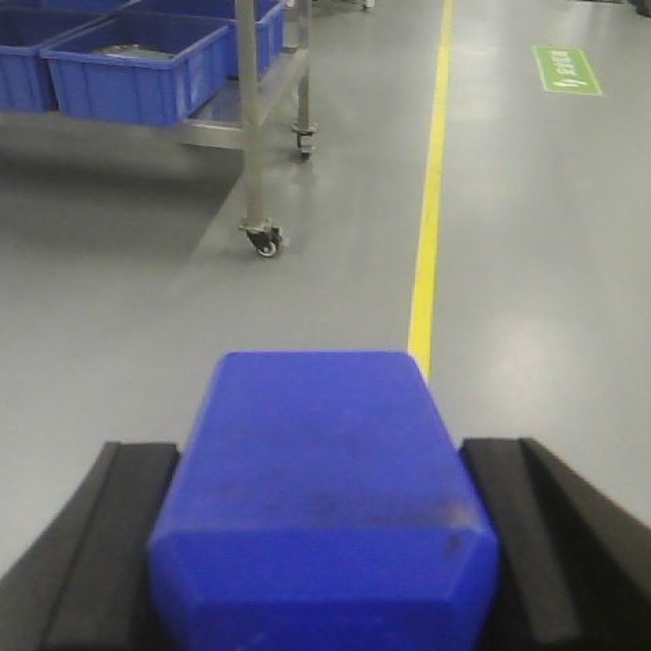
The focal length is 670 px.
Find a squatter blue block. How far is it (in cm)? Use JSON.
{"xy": [324, 525], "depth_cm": 8.5}
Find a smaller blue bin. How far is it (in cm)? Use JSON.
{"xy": [98, 87], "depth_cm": 174.5}
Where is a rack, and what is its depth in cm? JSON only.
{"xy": [231, 122], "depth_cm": 184.8}
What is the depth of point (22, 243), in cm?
200.1
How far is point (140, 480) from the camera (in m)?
0.099
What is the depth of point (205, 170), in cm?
242.0
